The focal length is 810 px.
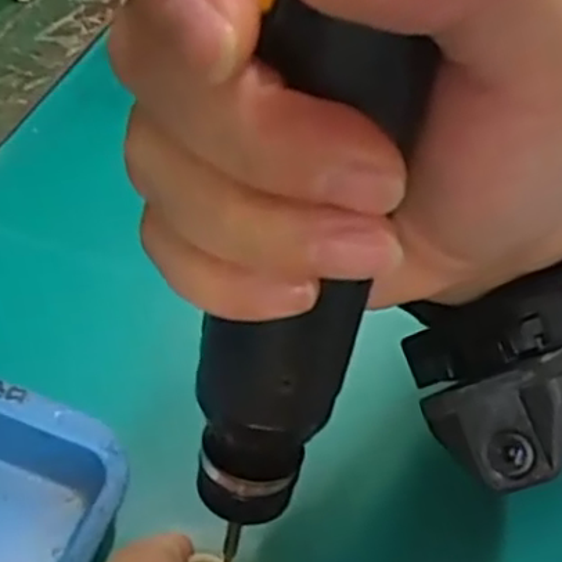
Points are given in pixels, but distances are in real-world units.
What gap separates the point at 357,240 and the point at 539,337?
0.09 meters

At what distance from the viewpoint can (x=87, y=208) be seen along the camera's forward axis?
0.38 m

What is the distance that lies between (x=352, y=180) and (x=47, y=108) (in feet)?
1.08

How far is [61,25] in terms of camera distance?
19.04 inches

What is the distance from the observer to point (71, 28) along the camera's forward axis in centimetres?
48.5

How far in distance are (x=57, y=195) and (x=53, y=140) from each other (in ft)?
0.14

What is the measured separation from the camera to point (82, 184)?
0.38 metres

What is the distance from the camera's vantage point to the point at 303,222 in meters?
0.14

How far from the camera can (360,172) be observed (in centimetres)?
12.9

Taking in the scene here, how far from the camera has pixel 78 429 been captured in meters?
0.27

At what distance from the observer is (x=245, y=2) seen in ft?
0.36

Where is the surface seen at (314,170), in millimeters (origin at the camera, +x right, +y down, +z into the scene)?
(5, -17, 128)

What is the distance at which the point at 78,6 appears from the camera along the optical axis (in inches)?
19.73

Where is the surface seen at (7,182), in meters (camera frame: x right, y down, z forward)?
(-0.129, -0.047, 0.374)

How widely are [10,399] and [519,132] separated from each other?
0.20m

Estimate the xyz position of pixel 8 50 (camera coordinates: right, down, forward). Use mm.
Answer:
(-155, -131, 455)

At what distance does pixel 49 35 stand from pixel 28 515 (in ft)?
1.02
